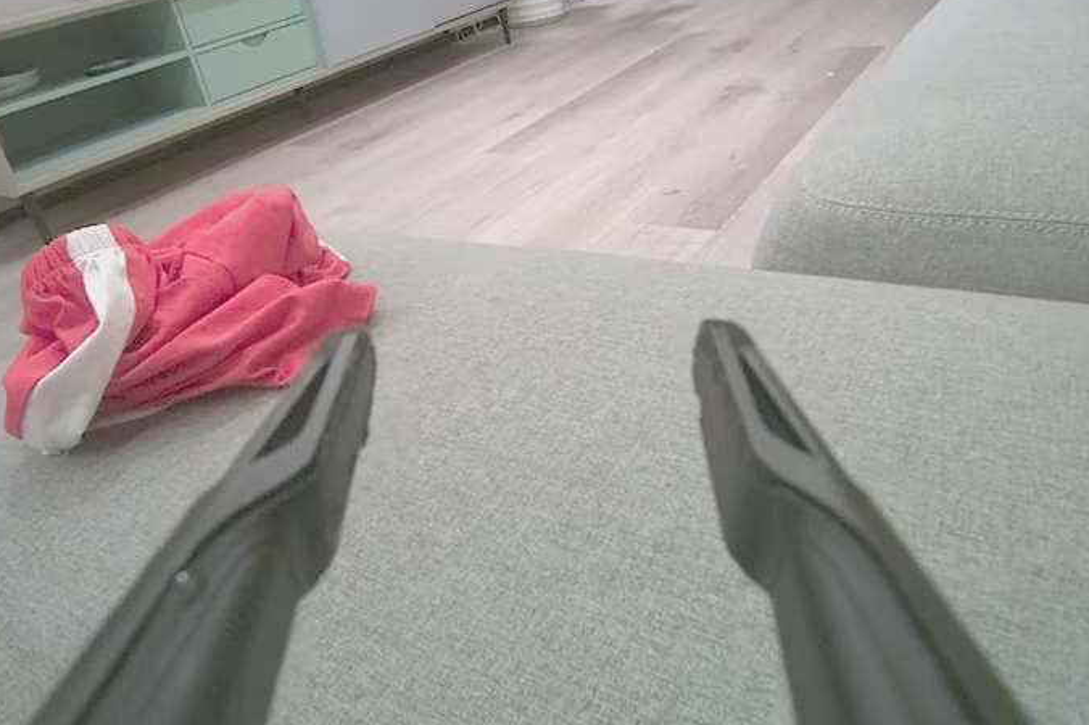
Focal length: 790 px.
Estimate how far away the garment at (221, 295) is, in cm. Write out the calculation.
Real size ~ 17.3 cm
Opposite edges: (19, 355), (344, 259)
Size in the image = sqrt((344 - 19)**2 + (355 - 259)**2) = 339 px
Distance = focal length * real size / size in the image = 790 * 17.3 / 339 = 40.3 cm
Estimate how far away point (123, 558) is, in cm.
29.3
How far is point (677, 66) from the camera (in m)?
2.378
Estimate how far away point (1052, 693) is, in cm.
17.9
